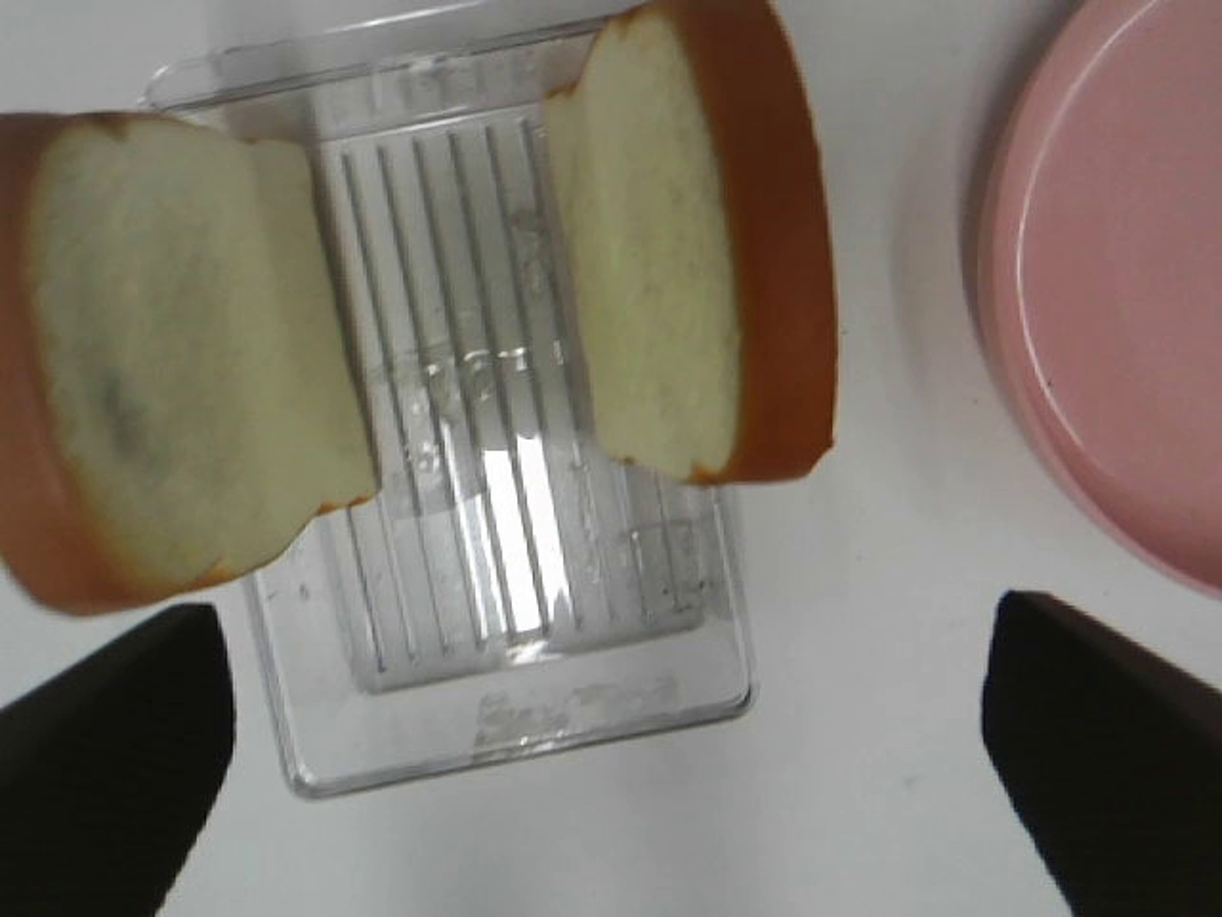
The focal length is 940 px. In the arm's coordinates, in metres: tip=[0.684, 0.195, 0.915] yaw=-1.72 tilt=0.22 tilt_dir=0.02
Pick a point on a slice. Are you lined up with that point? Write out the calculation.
Slice: at (180, 409)
Where the gripper would land: (615, 447)
Error right in the picture ≈ -0.090 m
Error up in the picture ≈ 0.020 m
Picture right, in the arm's axes = (cos(yaw), sin(yaw)) = (cos(-1.72), sin(-1.72)) = (-0.149, -0.989)
Picture up, in the arm's axes = (-sin(yaw), cos(yaw)) = (0.989, -0.149)
Move = error right × picture right + error up × picture up = -0.090 × (-0.149, -0.989) + 0.020 × (0.989, -0.149) = (0.033, 0.086) m
New position = tip + move = (0.684, 0.195) + (0.033, 0.086) = (0.717, 0.281) m
Distance to move = √(0.033² + 0.086²) = 0.092 m
Lined up (within 0.02 m)? 0.092 ≥ 0.02, so no
